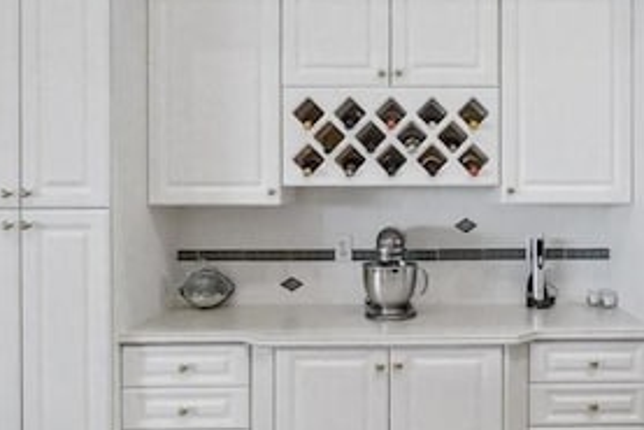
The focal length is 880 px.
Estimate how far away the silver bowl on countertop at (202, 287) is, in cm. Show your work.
Endpoints: (177, 287), (235, 287)
Actual size ≈ 23.2 cm
Size in pixels = 235 - 177 = 58 px
Distance = focal length × actual size / size in pixels = 880 × 23.2 / 58 = 352.0 cm
